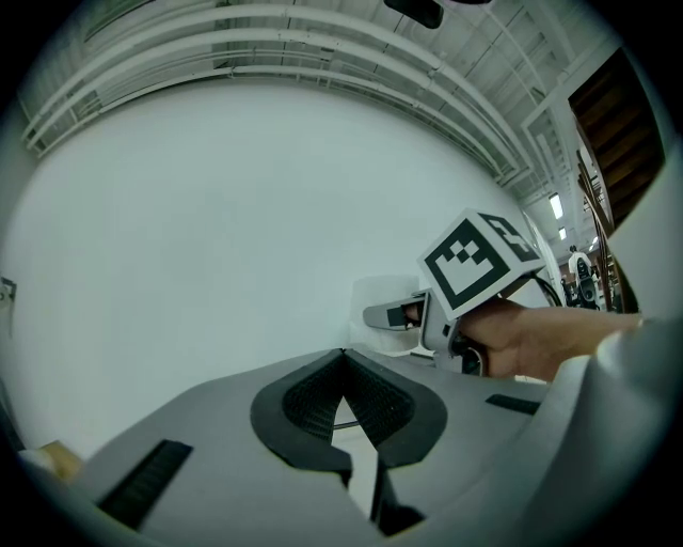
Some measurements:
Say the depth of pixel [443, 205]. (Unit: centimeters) 60 centimeters
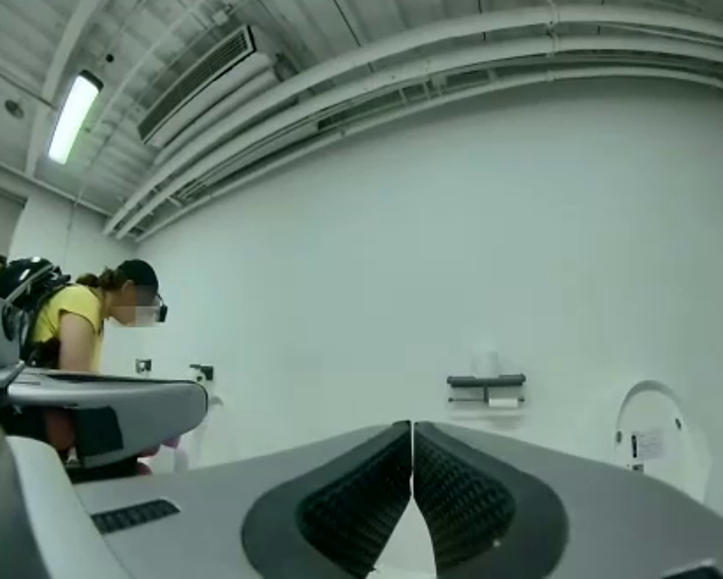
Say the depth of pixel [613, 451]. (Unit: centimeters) 64 centimeters
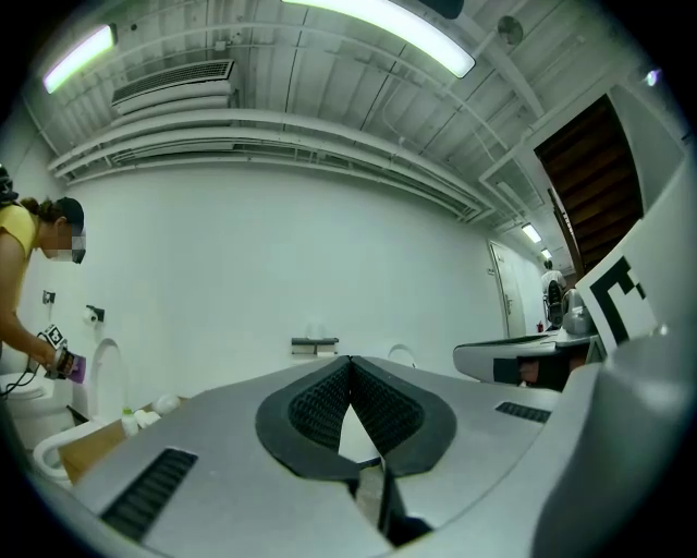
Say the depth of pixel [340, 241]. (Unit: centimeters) 137 centimeters
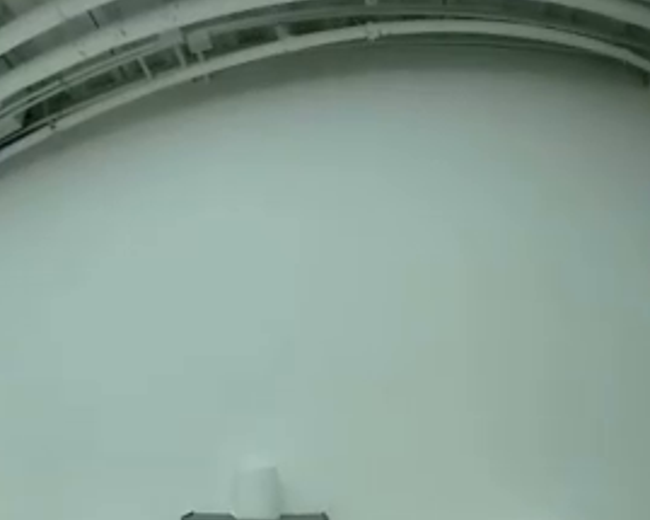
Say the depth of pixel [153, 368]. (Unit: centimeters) 83 centimeters
